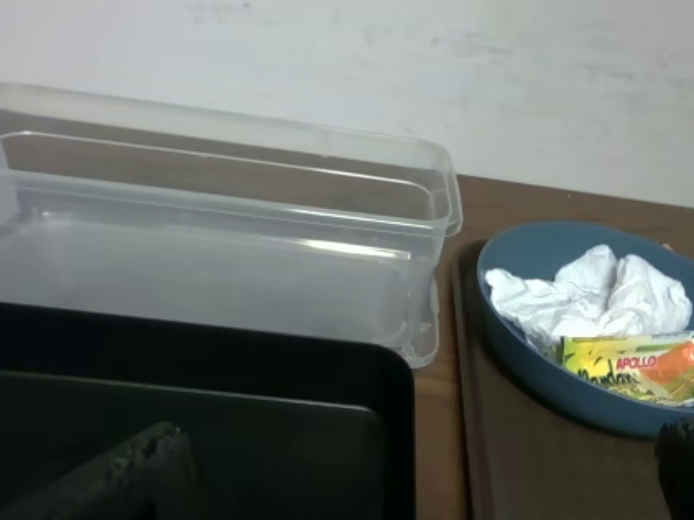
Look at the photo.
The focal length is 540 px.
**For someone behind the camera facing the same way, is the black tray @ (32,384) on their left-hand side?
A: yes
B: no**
A

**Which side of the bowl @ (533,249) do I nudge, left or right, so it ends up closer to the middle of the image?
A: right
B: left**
A

